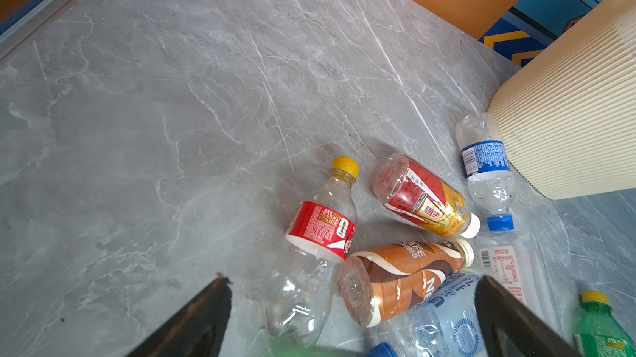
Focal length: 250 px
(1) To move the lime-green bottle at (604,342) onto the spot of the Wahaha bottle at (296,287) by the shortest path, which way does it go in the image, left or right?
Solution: left
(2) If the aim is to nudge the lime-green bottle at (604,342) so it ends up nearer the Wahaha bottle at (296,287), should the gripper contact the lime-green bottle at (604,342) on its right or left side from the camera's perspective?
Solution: right
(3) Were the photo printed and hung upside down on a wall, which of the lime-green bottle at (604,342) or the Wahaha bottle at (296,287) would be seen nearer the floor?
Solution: the Wahaha bottle
